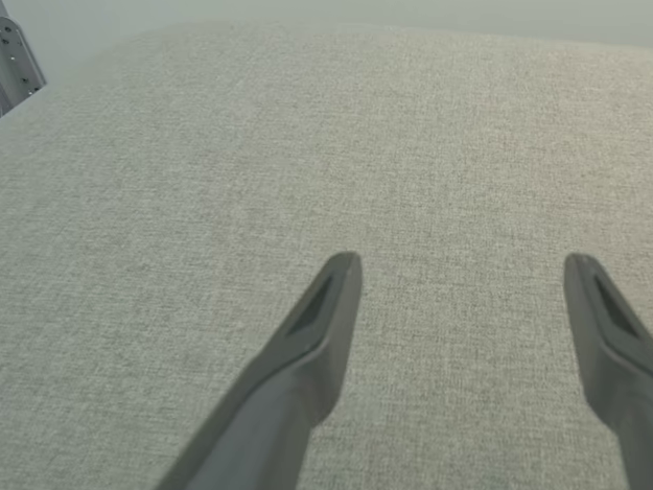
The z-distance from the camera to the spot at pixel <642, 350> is 7 cm.
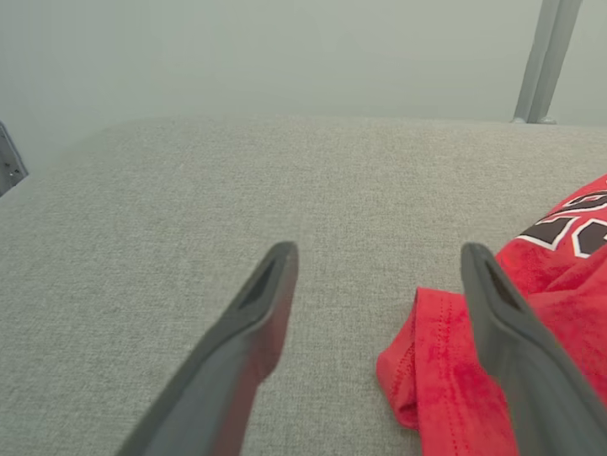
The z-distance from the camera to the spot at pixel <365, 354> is 19 cm.
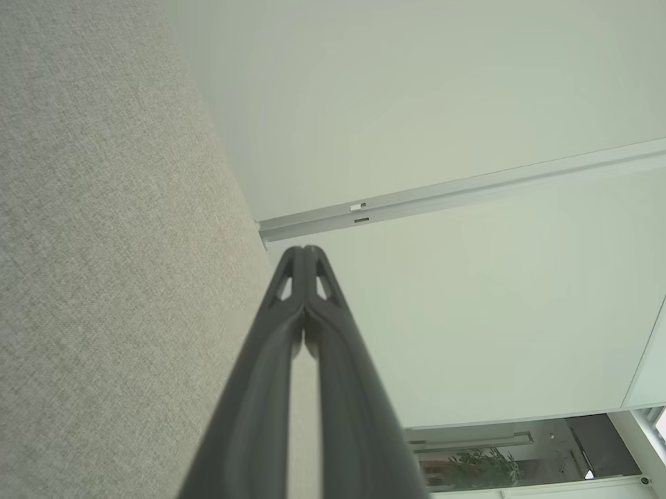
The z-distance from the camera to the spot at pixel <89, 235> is 16 cm.
